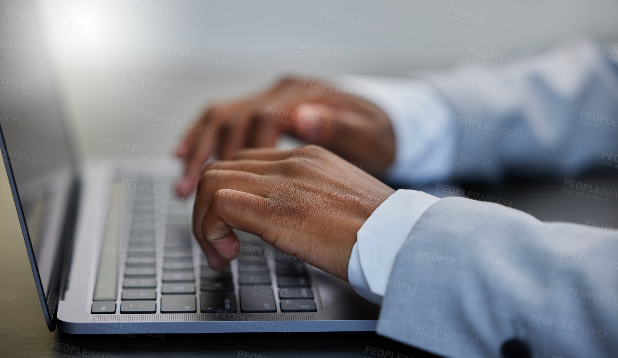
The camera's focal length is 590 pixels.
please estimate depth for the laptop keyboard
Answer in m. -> 0.326
